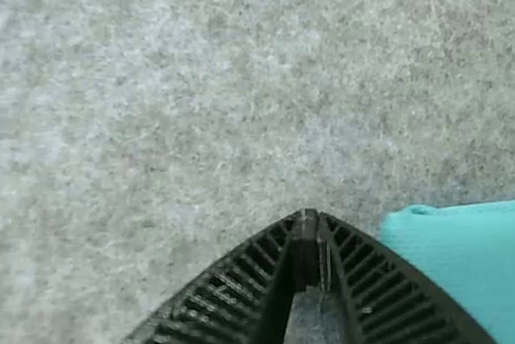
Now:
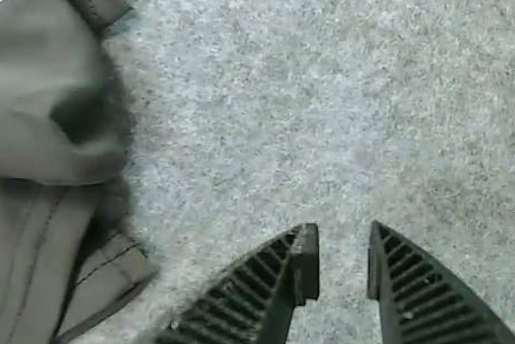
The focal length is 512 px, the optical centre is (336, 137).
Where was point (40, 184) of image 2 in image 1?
out of view
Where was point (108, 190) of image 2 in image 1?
out of view
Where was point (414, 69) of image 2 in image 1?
out of view
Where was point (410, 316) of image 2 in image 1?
on the gripper
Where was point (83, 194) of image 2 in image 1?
out of view
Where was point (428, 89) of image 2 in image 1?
[72, 5]
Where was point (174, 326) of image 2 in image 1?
on the gripper
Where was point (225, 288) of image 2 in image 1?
on the gripper
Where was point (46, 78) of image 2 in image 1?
out of view
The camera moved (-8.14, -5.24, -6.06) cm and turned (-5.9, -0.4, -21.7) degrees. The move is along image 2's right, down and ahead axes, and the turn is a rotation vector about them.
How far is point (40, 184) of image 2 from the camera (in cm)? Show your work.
In image 1: out of view, so can't triangulate
Estimated depth: about 15.9 cm
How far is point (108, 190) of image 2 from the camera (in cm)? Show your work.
In image 1: out of view, so can't triangulate
Estimated depth: about 17.9 cm
